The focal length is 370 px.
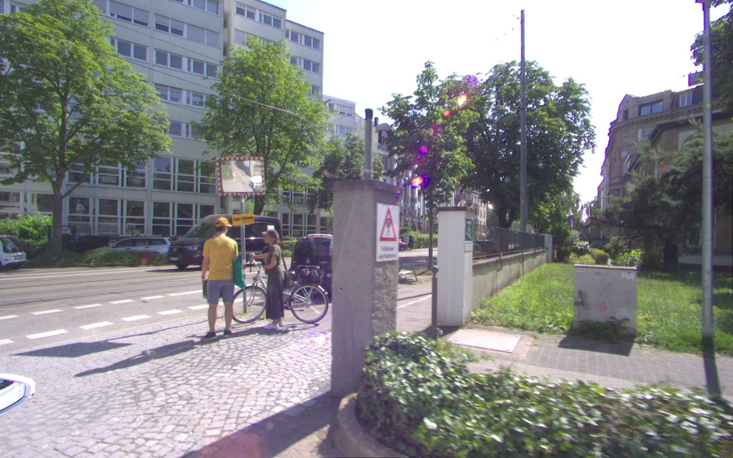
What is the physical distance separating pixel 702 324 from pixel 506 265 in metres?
4.18

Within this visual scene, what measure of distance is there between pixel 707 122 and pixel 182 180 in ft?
128

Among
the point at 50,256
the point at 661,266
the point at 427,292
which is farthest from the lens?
the point at 50,256

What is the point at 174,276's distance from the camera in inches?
548

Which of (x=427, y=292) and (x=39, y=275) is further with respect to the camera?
(x=39, y=275)

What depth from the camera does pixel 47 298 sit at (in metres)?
8.91

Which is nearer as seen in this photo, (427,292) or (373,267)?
(373,267)

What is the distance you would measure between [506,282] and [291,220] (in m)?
36.8

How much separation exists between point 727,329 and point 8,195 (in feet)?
133

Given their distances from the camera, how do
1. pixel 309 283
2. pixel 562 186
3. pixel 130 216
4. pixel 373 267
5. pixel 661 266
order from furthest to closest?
pixel 130 216
pixel 562 186
pixel 661 266
pixel 309 283
pixel 373 267

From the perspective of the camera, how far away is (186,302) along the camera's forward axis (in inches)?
354

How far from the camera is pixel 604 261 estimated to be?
22290 millimetres

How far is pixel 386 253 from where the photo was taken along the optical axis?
11.6 feet

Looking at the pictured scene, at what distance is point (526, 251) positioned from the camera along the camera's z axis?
1432 cm

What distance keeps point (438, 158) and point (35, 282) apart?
15.4m

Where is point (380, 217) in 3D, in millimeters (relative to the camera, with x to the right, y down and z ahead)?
(123, -161, 3410)

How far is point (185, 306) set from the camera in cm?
852

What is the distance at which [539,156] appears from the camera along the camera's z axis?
1211 inches

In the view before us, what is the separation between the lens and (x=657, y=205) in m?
15.7

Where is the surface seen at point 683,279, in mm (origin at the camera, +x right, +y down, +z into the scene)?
(11278, 1479, 13338)

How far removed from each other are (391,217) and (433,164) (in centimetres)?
1330

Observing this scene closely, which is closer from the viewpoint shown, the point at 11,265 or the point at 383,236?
the point at 383,236

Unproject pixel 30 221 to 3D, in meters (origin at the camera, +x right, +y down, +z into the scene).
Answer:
(-23.13, -0.93, 25.78)
